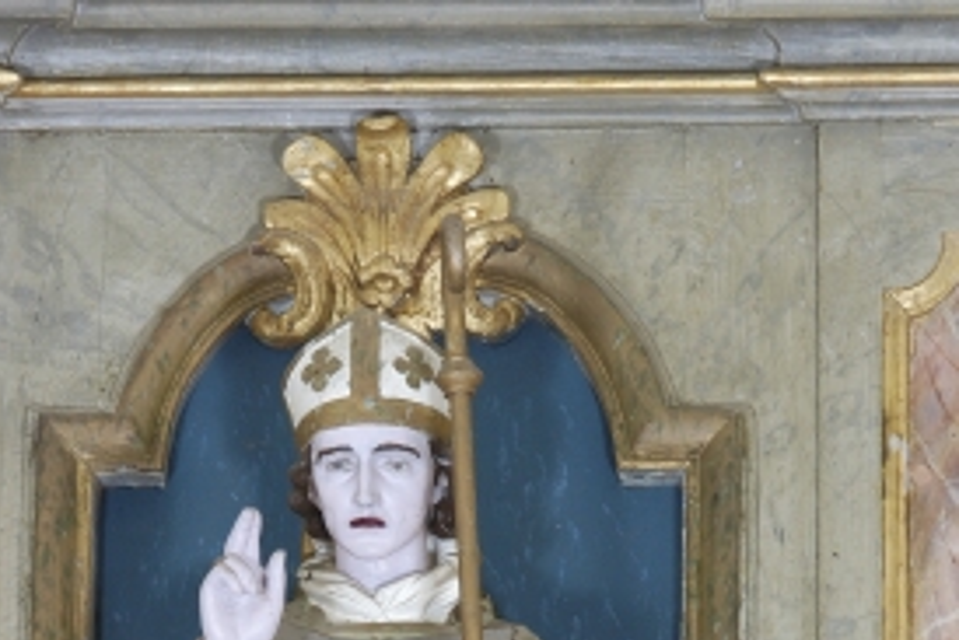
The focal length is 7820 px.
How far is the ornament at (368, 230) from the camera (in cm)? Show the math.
Opposite edges: (261, 238), (521, 238)
True size ≈ 24.1 cm
Apparent size = 521 − 261 = 260 px
Depth = focal length × true size ÷ apparent size = 7820 × 24.1 ÷ 260 = 724.9 cm
